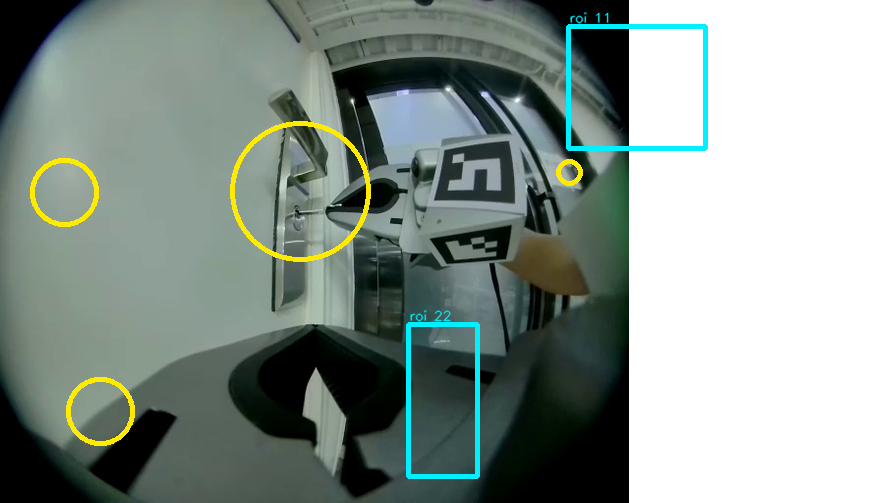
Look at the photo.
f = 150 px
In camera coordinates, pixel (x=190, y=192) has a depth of 9.1 centimetres.
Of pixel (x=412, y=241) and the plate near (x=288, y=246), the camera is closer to pixel (x=412, y=241).
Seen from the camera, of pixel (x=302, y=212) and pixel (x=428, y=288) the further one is pixel (x=428, y=288).
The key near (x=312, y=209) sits 25.2 centimetres from the camera.
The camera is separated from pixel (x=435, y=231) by 7.8 centimetres.
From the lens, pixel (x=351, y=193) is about 17.6 centimetres away.
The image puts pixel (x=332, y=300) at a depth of 25.9 centimetres.
